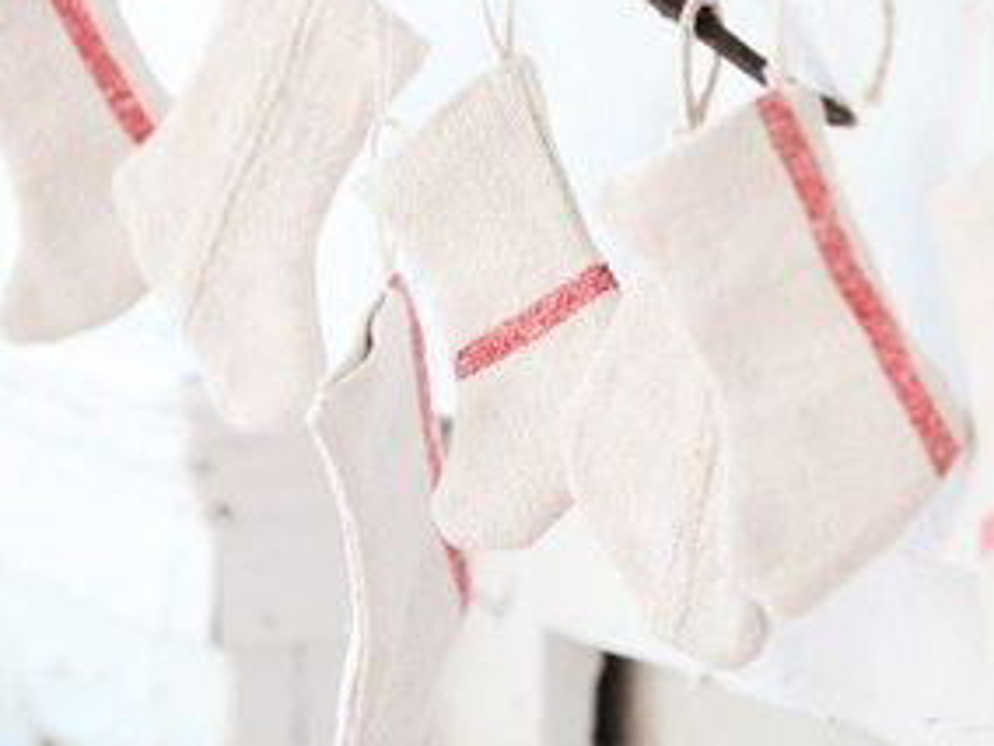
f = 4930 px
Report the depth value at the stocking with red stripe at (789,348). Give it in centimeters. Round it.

120 centimeters

